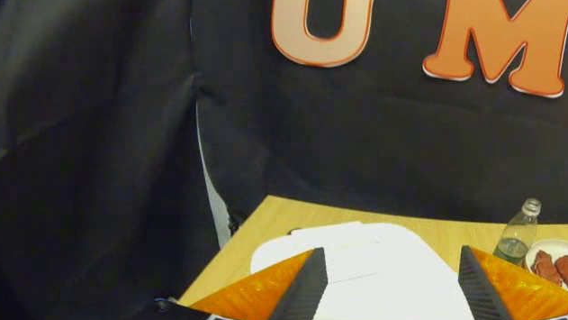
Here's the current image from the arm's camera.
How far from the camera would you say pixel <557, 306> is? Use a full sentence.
The camera is separated from pixel <557, 306> by 56 millimeters.

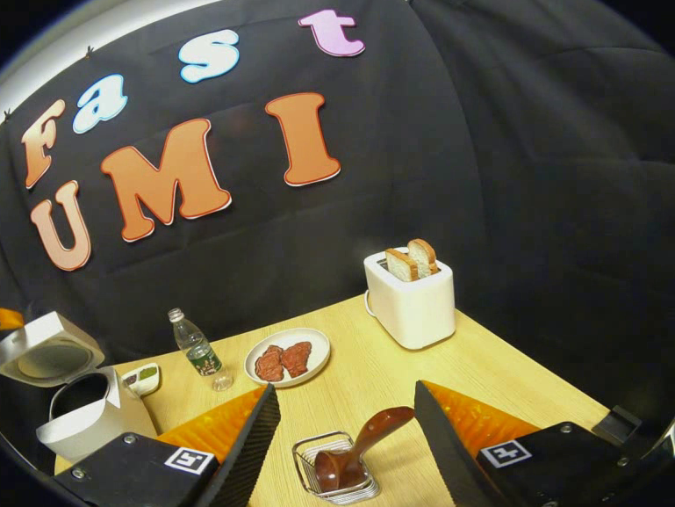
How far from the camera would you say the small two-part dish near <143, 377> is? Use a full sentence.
The camera is separated from the small two-part dish near <143, 377> by 570 millimeters.

